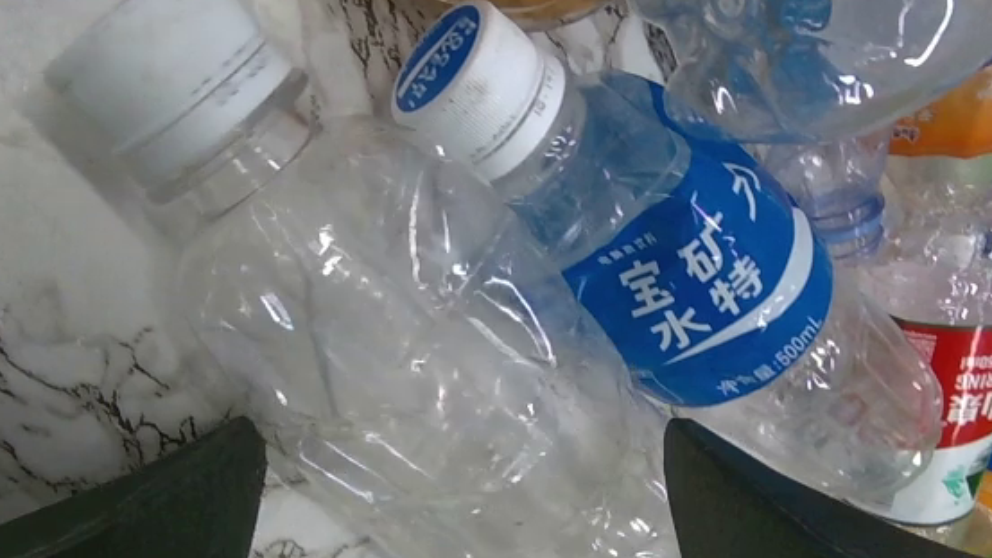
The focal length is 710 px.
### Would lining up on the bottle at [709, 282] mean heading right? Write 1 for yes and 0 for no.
1

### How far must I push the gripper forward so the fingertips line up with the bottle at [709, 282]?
Around 26 millimetres forward.

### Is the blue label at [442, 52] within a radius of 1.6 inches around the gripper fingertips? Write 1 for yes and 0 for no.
0

